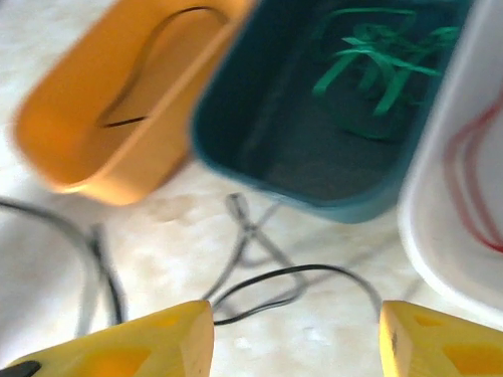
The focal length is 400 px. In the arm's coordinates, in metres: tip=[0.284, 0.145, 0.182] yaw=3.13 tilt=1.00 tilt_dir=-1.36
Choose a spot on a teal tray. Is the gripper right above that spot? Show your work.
Teal tray: at (275, 118)
Spot straight below the gripper: (389, 363)
Offset right in the image ≈ -0.073 m
Offset up in the image ≈ 0.192 m
Image right, in the arm's axes = (cos(yaw), sin(yaw)) = (cos(3.13), sin(3.13)) = (-1.000, 0.012)
Image up, in the arm's axes = (-sin(yaw), cos(yaw)) = (-0.012, -1.000)
Move = offset right × image right + offset up × image up = -0.073 × (-1.000, 0.012) + 0.192 × (-0.012, -1.000) = (0.071, -0.193) m
New position = tip + move = (0.284, 0.145) + (0.071, -0.193) = (0.355, -0.048) m
Distance to move = √(0.071² + (-0.193)²) = 0.206 m
Lined up (within 0.02 m)? 0.206 ≥ 0.02, so no
